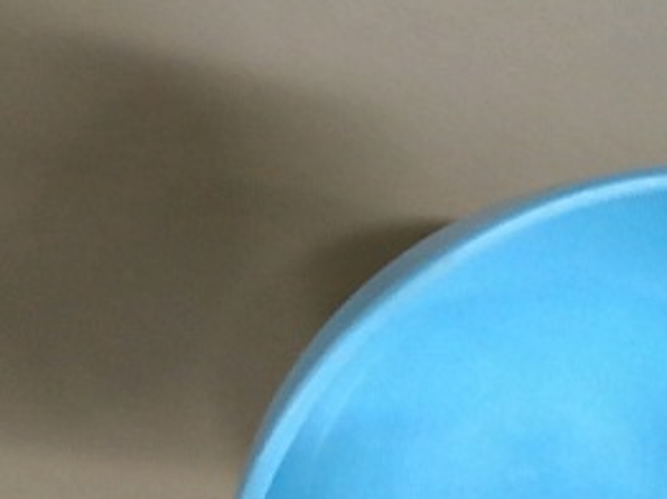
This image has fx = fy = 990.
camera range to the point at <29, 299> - 32.2 cm.
